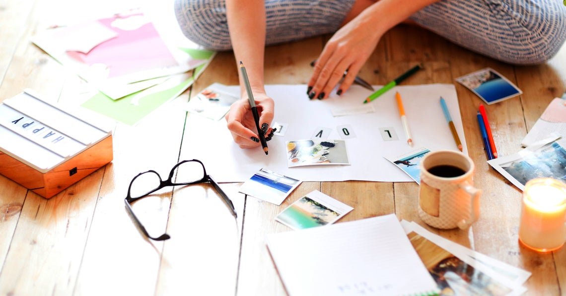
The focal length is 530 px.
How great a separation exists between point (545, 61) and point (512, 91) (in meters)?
0.19

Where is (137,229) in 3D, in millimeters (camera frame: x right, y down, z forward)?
(-319, 179, 1165)

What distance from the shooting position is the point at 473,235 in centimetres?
110

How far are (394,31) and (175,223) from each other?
1.13 meters

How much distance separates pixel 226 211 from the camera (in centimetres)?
120

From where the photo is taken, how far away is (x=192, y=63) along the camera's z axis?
1.76 meters

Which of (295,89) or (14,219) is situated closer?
(14,219)

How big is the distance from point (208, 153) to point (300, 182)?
0.27 metres

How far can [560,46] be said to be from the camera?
160 centimetres

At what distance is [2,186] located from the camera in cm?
131

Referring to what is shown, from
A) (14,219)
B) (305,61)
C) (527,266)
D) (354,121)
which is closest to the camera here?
(527,266)

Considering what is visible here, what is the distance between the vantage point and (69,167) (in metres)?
1.26

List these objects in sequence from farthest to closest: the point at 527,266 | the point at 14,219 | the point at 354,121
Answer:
the point at 354,121 → the point at 14,219 → the point at 527,266

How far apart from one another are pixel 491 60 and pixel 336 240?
3.21ft

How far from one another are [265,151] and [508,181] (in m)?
0.57

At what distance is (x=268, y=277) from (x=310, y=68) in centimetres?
87

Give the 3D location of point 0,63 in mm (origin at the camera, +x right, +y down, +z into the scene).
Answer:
(-961, -287, 1809)

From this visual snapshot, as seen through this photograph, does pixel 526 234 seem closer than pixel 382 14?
Yes

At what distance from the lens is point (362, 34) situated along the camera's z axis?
153cm

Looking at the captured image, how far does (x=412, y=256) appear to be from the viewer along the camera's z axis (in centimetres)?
102

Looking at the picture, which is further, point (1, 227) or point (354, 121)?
point (354, 121)

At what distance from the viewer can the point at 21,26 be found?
2004 mm

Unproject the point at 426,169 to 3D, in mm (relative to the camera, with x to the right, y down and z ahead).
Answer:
(282, 43, 1045)
